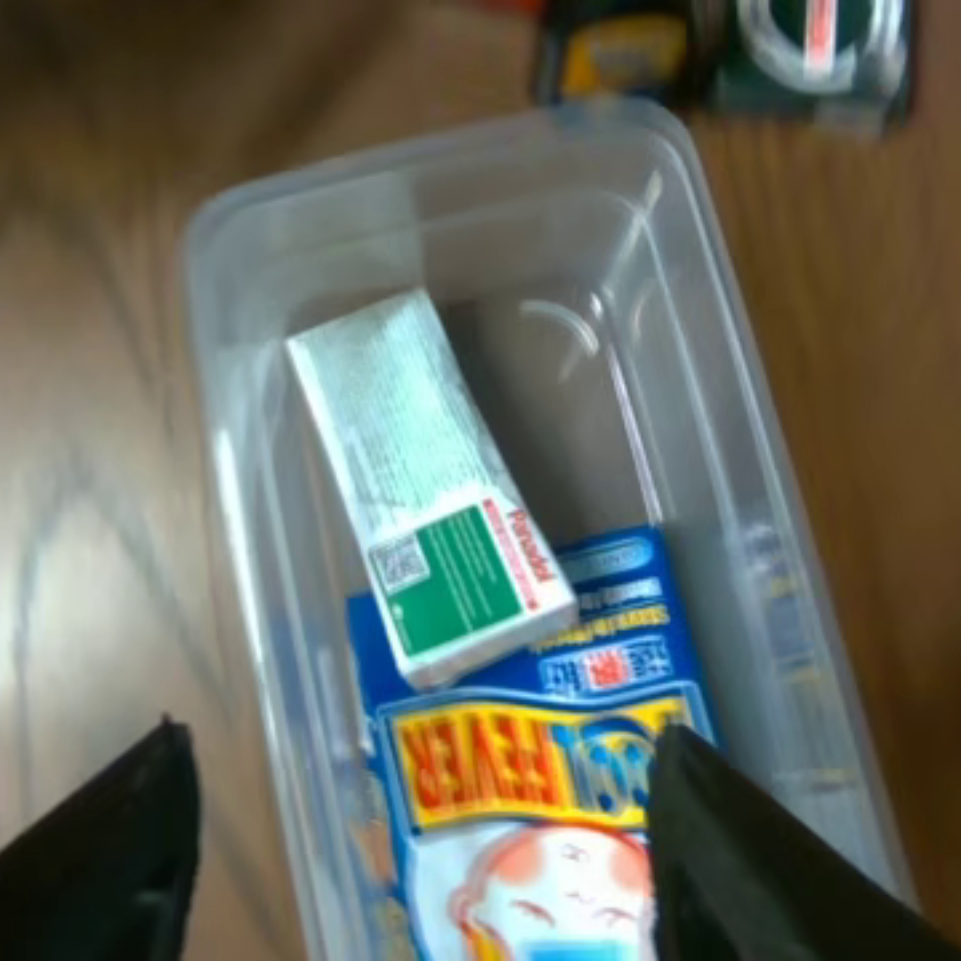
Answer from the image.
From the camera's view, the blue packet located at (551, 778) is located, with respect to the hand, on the right.
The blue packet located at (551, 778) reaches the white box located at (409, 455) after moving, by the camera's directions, 0.04 meters to the left, 0.10 meters up and 0.00 meters back.
